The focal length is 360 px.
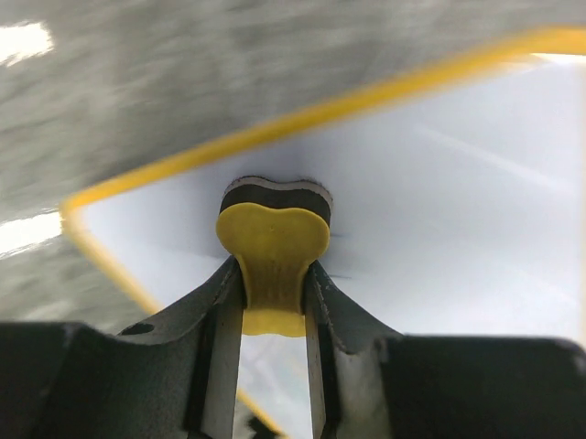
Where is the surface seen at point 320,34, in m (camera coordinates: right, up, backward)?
(0.017, 0.107, -0.203)

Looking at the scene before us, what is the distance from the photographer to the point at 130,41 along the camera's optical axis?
6.48 inches

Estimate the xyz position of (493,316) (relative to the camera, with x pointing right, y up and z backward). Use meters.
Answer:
(0.094, -0.044, -0.165)

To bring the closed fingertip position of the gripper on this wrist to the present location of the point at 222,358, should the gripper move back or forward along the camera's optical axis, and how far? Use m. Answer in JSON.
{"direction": "back", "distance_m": 0.058}

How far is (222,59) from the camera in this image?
185 millimetres

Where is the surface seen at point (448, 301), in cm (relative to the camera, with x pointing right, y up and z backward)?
(7.1, -3.6, -16.1)

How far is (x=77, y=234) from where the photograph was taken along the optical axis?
0.616ft

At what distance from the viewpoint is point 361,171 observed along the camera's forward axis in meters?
0.129

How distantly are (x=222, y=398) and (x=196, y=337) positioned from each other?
3.1 cm

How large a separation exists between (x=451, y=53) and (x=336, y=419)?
0.862 ft

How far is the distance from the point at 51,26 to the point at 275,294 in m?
0.147

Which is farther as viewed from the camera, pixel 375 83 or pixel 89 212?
pixel 375 83

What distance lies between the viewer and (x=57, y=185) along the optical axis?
0.574 feet

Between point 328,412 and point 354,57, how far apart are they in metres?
0.206

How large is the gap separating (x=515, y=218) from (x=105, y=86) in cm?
18.8

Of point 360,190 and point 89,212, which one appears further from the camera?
point 89,212

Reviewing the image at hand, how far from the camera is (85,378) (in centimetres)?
3.7

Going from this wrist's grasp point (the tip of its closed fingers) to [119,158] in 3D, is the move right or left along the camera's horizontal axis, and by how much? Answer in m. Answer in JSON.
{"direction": "left", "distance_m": 0.082}

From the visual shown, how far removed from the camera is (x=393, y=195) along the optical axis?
5.28 inches

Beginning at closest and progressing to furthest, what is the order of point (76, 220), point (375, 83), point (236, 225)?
1. point (236, 225)
2. point (76, 220)
3. point (375, 83)

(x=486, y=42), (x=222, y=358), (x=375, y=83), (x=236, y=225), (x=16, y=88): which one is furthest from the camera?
(x=486, y=42)

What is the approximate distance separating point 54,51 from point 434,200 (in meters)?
0.172

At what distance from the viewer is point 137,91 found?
0.572ft

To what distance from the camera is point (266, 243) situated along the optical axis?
0.122 meters

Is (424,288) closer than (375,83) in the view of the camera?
Yes

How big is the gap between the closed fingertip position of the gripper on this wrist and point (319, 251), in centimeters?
3.1

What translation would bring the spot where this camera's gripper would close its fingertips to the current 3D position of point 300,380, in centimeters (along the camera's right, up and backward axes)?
(1.2, -8.3, -7.6)
